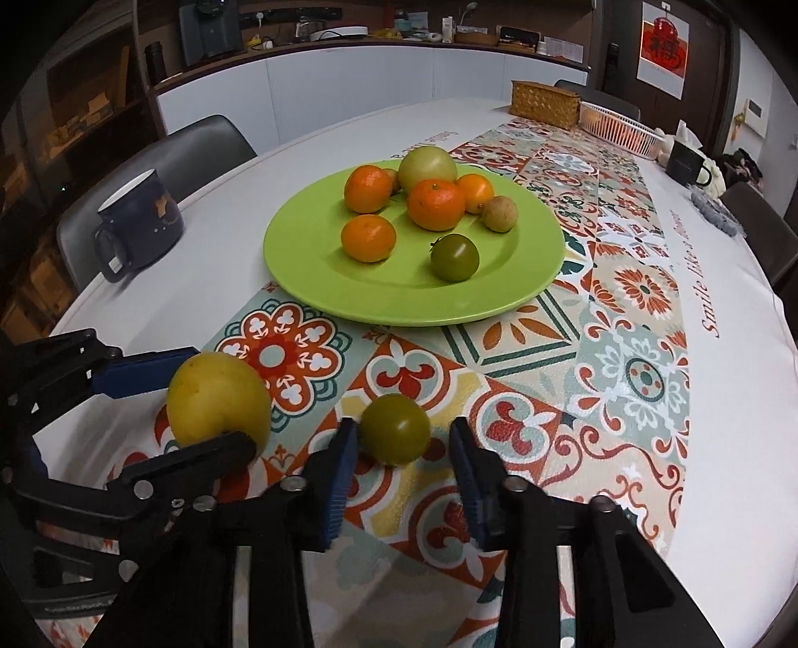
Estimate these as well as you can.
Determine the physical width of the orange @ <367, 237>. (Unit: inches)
Side to side, the width of the orange @ <367, 237> is about 1.4 in.
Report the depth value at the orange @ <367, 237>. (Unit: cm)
From the viewpoint of this photo, the orange @ <367, 237> is 18.1 cm away.
